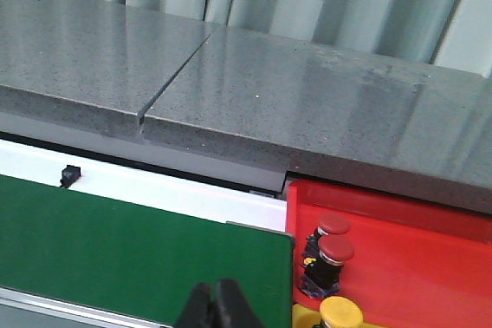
**Edge to edge, how wide is the red button at (337, 247)? Answer in inches.**
about 1.4 inches

**How far into the scene is the red tray at (417, 275), counting from the camera? Answer in inches.**
about 21.2 inches

**Measure the yellow button at (340, 312) to the red button at (337, 247), straight line. Answer in inches.**
about 3.4 inches

